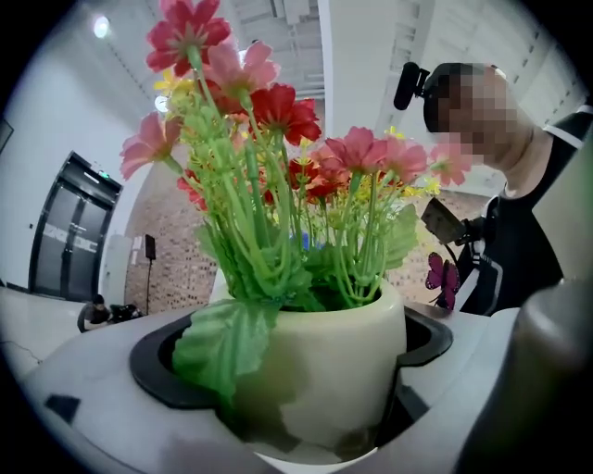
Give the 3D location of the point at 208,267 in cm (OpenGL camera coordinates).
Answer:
(-121.9, -41.7, -167.1)

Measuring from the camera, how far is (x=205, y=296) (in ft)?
5.080

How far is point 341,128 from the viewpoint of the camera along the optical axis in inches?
42.10

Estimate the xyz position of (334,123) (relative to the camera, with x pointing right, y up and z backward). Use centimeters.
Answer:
(31.3, 100.5, -103.3)

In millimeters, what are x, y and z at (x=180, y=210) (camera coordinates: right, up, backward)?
(-2170, 465, -2077)

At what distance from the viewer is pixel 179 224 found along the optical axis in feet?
6.493

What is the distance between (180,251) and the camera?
5.943 feet

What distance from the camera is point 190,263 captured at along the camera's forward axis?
172.4 centimetres

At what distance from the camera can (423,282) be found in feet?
4.143

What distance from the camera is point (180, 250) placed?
1.817 meters

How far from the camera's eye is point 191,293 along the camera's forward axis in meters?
1.584

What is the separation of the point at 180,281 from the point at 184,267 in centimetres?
23.8

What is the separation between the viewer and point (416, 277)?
4.257 feet
